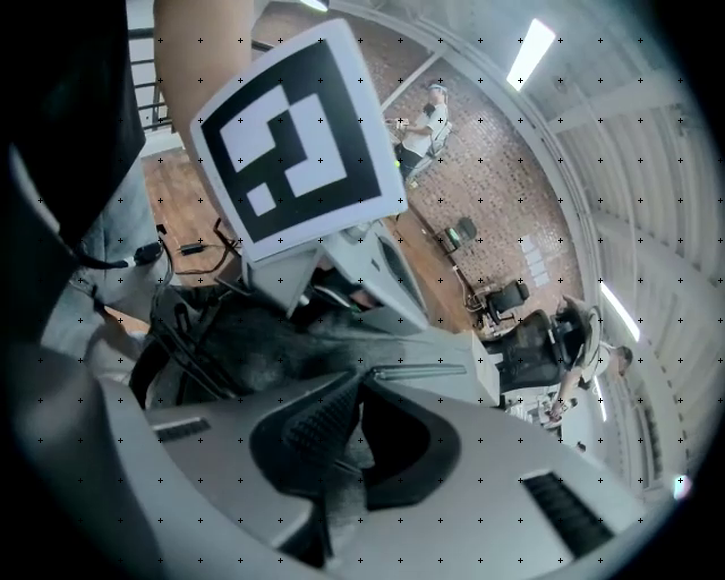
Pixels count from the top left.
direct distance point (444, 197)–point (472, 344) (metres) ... 3.1
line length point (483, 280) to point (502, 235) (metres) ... 1.0
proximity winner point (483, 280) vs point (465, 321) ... point (465, 321)
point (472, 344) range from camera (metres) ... 0.4
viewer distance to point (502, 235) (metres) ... 2.4
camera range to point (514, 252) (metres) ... 2.5
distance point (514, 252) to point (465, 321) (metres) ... 1.6
